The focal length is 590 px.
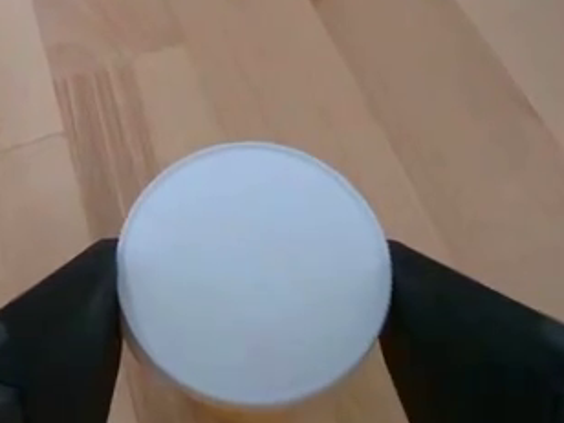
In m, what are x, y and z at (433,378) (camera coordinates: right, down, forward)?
(0.021, 0.023, 0.089)

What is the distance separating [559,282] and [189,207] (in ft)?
0.37

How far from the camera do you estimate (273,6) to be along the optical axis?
0.20 metres

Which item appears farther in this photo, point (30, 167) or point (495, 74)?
point (495, 74)

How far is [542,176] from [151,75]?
0.398ft

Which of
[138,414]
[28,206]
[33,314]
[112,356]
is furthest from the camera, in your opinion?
[28,206]

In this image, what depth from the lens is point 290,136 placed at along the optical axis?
7.16 inches

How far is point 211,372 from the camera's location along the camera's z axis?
0.287ft

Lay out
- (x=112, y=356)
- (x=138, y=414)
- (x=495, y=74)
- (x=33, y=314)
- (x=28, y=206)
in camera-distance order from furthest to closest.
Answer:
(x=495, y=74)
(x=28, y=206)
(x=138, y=414)
(x=112, y=356)
(x=33, y=314)

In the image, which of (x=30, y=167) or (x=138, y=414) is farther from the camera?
(x=30, y=167)

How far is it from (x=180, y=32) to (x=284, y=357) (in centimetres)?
14.0

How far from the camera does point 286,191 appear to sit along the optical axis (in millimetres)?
100

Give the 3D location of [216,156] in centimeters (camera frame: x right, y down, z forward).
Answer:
(-1.1, -1.0, 10.2)

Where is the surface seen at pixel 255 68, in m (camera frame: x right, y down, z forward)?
(-0.009, -0.047, 0.192)

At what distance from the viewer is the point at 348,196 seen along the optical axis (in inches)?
3.94

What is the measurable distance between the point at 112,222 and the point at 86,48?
6.6 centimetres

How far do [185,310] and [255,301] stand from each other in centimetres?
1.1

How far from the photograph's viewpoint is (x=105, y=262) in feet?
0.31

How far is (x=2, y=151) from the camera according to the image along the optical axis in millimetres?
173

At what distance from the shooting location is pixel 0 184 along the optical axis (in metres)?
0.17

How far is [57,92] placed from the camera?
184 mm

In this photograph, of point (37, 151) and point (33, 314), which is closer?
point (33, 314)
